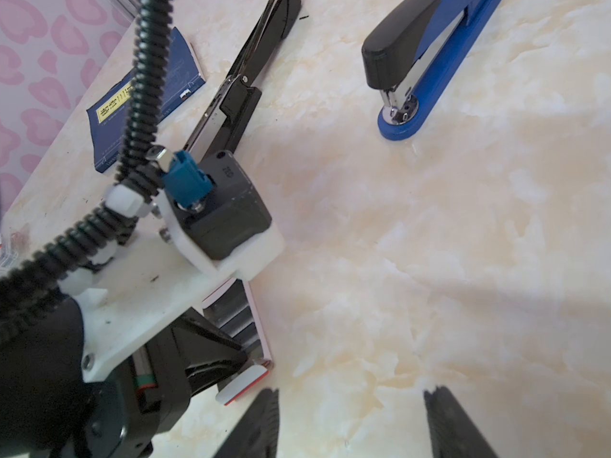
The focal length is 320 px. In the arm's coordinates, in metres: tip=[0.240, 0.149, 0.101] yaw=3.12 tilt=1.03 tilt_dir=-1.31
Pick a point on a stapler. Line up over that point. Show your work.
Stapler: at (418, 45)
Spot straight below the gripper: (423, 407)
Error right in the image: about 0.032 m
Error up in the image: about 0.196 m
Image right, in the arm's axes = (cos(yaw), sin(yaw)) = (cos(3.12), sin(3.12)) = (-1.000, 0.022)
Image up, in the arm's axes = (-sin(yaw), cos(yaw)) = (-0.022, -1.000)
Move = error right * image right + error up * image up = 0.032 * (-1.000, 0.022) + 0.196 * (-0.022, -1.000) = (-0.036, -0.195) m
New position = tip + move = (0.240, 0.149) + (-0.036, -0.195) = (0.204, -0.046) m
Length of the move = sqrt((-0.036)^2 + (-0.195)^2) = 0.198 m
Already lined up (within 0.02 m)? 0.198 >= 0.02, so no
